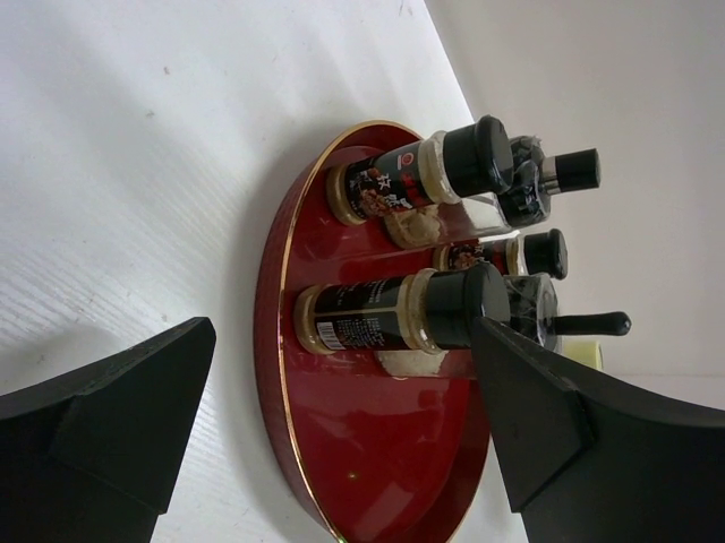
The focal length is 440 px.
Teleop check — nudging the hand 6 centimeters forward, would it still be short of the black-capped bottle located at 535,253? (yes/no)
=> yes
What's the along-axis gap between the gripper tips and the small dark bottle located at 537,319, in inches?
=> about 2.3 inches
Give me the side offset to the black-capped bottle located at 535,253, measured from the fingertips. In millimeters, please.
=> right: 145 millimeters
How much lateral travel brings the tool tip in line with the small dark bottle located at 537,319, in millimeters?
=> right: 109 millimeters
